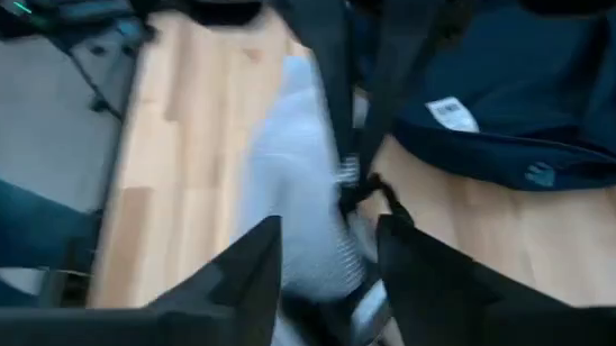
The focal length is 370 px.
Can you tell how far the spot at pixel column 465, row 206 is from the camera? 36.3 cm
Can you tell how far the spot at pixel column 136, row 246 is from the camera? 40.7 cm
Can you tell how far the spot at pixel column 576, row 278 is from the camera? 32.2 cm
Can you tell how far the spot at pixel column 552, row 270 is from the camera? 32.8 cm
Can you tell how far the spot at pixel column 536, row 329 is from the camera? 4.6 cm
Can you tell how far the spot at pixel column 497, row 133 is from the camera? 37.3 cm
